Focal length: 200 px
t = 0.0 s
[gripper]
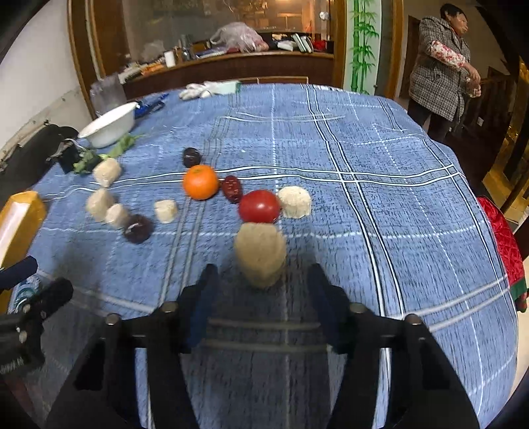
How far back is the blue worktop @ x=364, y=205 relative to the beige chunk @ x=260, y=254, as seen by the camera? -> roughly 5.8 cm
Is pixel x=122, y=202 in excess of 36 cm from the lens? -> nope
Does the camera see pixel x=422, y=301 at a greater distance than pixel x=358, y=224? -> nope
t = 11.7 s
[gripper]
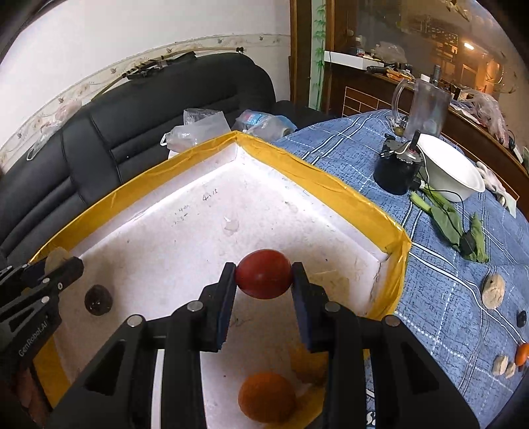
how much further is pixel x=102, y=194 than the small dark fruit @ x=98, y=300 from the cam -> roughly 47.9 cm
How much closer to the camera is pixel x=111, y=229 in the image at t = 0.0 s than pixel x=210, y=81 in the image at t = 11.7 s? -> 55.0 cm
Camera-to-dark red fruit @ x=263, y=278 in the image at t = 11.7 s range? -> roughly 9.4 cm
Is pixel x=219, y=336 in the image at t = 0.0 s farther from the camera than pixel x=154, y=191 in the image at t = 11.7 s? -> nope
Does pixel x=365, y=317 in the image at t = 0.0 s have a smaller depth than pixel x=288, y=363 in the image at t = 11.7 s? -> yep
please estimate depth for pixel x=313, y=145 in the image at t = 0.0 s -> roughly 23.2 cm
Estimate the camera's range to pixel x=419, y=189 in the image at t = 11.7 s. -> roughly 20.7 cm
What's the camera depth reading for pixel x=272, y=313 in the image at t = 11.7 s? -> roughly 13.1 cm
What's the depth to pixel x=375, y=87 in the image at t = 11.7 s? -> roughly 61.1 cm
